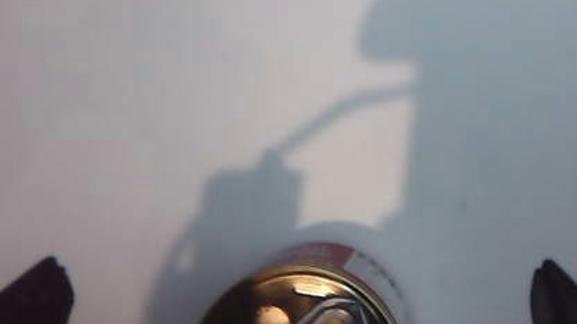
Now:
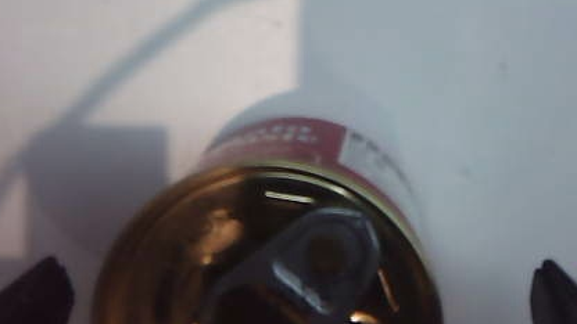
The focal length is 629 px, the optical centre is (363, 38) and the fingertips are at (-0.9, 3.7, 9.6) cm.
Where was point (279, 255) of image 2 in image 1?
out of view
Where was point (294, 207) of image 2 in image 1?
[315, 299]
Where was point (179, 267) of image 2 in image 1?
out of view
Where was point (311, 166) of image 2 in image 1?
[324, 270]
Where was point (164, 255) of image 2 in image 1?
out of view
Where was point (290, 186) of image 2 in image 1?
[312, 284]
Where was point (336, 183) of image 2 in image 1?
[340, 281]
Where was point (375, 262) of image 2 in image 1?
out of view
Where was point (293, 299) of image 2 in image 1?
out of view
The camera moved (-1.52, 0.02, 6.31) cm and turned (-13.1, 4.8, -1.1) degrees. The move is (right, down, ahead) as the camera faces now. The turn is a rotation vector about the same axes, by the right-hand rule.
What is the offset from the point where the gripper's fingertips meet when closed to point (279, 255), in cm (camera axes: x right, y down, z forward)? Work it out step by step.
Same point in image 1: out of view, so can't triangulate
Depth by eye ≈ 9.6 cm
Right of the camera = (x − centre x) × depth ÷ focal length = (279 − 363) × 9.6 ÷ 629 = -1.3 cm
Down from the camera = (y − centre y) × depth ÷ focal length = (255 − 38) × 9.6 ÷ 629 = 3.3 cm
From the fingertips = (right, down, depth) − fingertips = (-1.3, 3.3, 9.6) − (-0.9, 3.7, 9.6) = (-0.4, -0.4, 0.0) cm
Between the fingers? yes
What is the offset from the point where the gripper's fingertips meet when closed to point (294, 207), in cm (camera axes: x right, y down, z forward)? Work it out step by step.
Same point in image 1: (315, 299)
Lens distortion: small
Without the rotation = (315, 299) rotated by (13.1, -4.8, 1.1) degrees = (263, 143)
Disparity in y = 143 − 207 = -64 px
Pixels from centre = 143 − 38 = 105 px
Depth = (focal length × move down − pixels from centre × move ahead) ÷ disparity = (629 × 0.02 − 105 × 6.31) ÷ (-64) = (12.58 − 662.55) ÷ (-64) = -649.97 ÷ (-64) = 10.2 cm
Right of the camera = (x − centre x) × depth ÷ focal length = (294 − 363) × 10.2 ÷ 629 = -1.1 cm
Down from the camera = (y − centre y) × depth ÷ focal length = (207 − 38) × 10.2 ÷ 629 = 2.7 cm
From the fingertips = (right, down, depth) − fingertips = (-1.1, 2.7, 10.2) − (-0.9, 3.7, 9.6) = (-0.2, -1.0, 0.6) cm
Between the fingers? maybe
